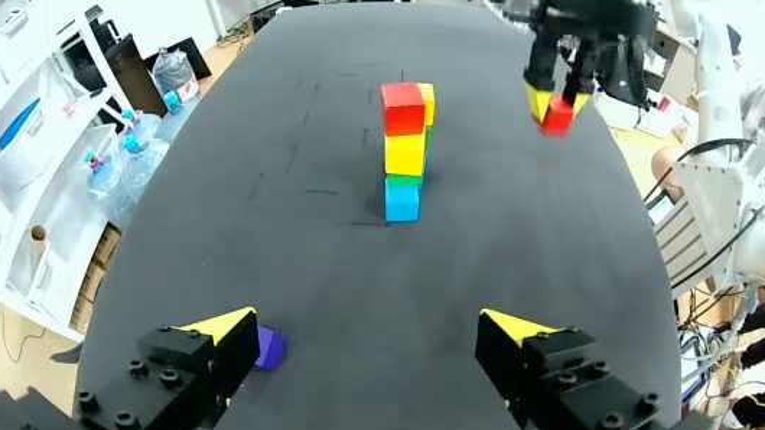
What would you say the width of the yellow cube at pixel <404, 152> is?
Roughly 2.9cm.

